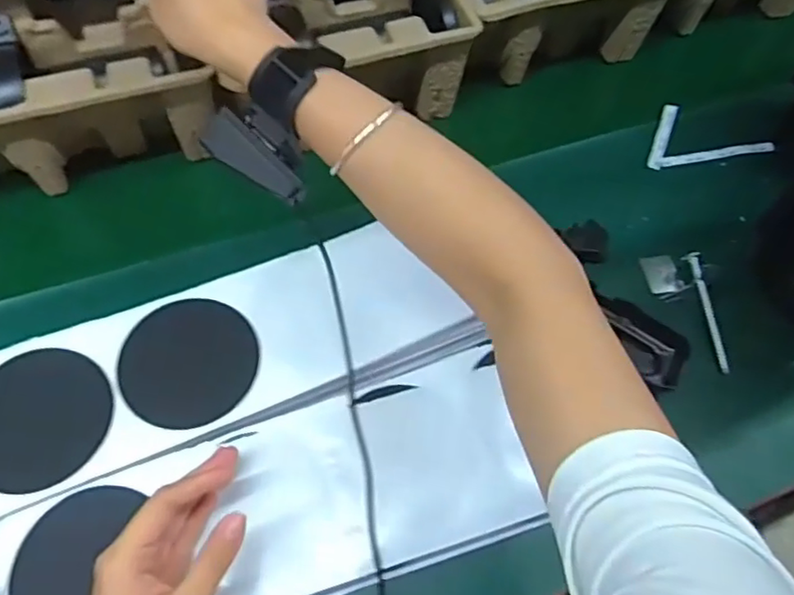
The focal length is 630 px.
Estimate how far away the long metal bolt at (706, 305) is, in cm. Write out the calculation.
Endpoints: (690, 253), (729, 372)
Actual span ~ 10.4 cm
Span in pixels = sqrt((729 - 690)**2 + (372 - 253)**2) = 125 px
Depth = focal length * actual span / span in pixels = 630 * 10.4 / 125 = 52.4 cm
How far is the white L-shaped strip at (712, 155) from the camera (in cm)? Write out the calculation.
Endpoints: (659, 116), (774, 150)
Actual span ~ 11.9 cm
Span in pixels = sqrt((774 - 659)**2 + (150 - 116)**2) = 120 px
Depth = focal length * actual span / span in pixels = 630 * 11.9 / 120 = 62.5 cm
